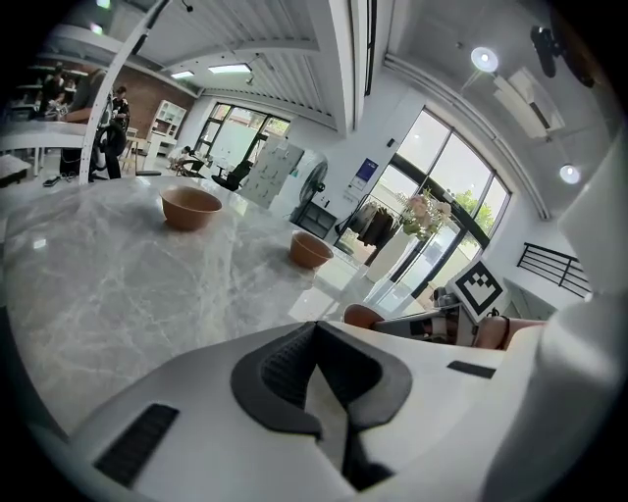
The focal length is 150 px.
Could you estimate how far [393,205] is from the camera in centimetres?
314.5

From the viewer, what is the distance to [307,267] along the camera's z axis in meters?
0.346

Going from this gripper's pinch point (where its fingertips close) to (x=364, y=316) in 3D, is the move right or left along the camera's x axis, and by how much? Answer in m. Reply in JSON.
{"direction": "right", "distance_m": 0.069}

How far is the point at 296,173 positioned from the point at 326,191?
2.464 feet

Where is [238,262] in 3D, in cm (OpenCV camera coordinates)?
(-12.5, 1.9, 23.3)

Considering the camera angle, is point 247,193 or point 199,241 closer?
point 199,241

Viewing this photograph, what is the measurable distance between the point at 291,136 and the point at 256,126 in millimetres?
1453

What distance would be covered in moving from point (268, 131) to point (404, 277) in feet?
17.779

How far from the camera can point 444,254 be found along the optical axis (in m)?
3.133

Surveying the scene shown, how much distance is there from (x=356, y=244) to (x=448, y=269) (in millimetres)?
2705

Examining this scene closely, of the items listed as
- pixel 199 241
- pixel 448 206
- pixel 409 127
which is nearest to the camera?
pixel 199 241

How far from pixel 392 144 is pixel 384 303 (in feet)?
11.873

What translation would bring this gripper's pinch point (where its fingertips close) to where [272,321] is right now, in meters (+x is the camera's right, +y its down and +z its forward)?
(-0.061, 0.037, 0.067)

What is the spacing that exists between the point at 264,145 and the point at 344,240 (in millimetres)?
2874

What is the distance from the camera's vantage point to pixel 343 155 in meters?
2.884

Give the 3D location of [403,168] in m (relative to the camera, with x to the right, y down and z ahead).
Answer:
(2.074, -1.914, 2.860)

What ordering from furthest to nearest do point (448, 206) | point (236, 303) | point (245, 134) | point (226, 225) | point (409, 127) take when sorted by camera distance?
1. point (245, 134)
2. point (409, 127)
3. point (448, 206)
4. point (226, 225)
5. point (236, 303)

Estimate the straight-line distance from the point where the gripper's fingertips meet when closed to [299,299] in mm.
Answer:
140

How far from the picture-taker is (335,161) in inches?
116.16

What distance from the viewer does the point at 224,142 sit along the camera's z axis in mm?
3598

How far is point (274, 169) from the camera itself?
2.831 metres

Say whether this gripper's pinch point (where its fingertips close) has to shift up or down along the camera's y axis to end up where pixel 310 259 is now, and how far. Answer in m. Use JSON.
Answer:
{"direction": "up", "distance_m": 0.035}

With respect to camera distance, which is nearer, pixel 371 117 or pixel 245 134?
pixel 371 117

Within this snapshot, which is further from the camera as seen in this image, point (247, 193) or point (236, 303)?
point (247, 193)

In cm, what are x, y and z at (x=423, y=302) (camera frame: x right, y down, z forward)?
(276.8, 130.7, 314.8)

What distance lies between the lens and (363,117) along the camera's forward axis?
2.567 metres

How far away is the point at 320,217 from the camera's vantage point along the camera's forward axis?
3.150 meters
